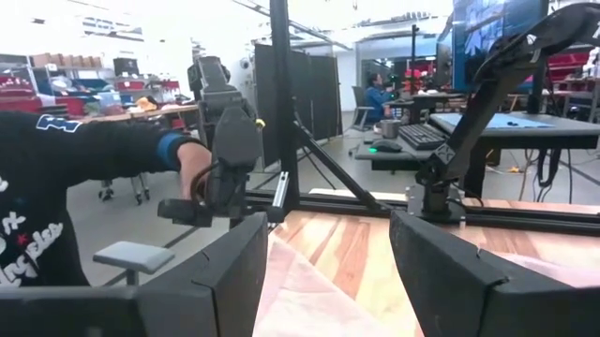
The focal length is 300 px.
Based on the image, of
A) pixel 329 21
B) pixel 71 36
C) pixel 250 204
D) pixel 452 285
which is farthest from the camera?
pixel 329 21

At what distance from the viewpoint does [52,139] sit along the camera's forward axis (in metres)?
0.533

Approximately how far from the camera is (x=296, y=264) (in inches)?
21.74

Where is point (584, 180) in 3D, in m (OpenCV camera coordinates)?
(2.978, 0.112, 3.167)

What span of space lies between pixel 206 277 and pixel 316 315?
1.374 feet

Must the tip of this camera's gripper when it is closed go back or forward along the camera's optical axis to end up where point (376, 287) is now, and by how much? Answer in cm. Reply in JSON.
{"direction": "forward", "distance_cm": 38.5}

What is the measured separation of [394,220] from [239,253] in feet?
0.183

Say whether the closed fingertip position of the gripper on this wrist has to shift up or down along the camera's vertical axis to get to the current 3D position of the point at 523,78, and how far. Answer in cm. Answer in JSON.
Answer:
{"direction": "up", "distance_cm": 16.9}

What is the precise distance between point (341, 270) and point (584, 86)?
601.9cm

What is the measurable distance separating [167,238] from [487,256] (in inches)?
107.58

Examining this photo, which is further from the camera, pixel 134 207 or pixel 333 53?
pixel 333 53

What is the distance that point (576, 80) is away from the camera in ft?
15.305

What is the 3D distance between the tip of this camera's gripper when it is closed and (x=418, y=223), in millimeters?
30

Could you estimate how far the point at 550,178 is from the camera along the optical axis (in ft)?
4.192

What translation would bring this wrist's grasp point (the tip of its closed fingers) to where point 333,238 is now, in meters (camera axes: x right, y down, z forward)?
(0.060, 0.131, 0.553)

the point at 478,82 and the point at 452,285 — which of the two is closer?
the point at 452,285

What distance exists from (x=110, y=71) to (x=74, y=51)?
50.4cm

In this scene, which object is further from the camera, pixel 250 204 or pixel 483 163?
pixel 483 163

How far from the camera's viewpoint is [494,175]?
134.72 inches

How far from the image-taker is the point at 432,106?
318.1cm

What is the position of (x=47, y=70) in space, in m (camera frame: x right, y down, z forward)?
(-2.972, -1.162, 3.540)

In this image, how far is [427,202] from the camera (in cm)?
70.7

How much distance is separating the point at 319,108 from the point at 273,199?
4.611m

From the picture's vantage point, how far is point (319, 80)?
5222 millimetres

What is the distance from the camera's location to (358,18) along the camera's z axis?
5.188 metres

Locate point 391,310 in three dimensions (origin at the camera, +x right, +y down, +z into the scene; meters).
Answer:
(0.133, 0.206, 0.444)

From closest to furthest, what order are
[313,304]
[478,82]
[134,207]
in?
[313,304], [478,82], [134,207]
